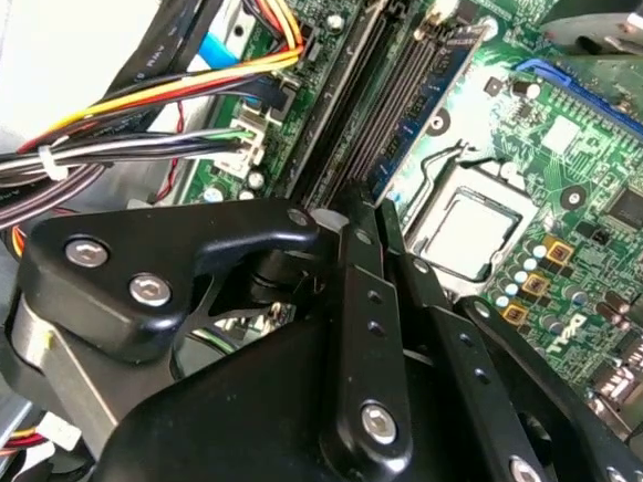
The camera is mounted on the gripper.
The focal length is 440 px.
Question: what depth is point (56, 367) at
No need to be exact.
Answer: About 7 cm.

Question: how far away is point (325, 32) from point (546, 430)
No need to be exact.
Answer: Straight line: 15 cm.

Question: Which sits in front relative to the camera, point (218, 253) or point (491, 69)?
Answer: Point (218, 253), by the look of it.

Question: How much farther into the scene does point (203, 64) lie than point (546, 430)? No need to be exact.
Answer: By about 4 cm.

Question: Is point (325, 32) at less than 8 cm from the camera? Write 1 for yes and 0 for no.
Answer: 0

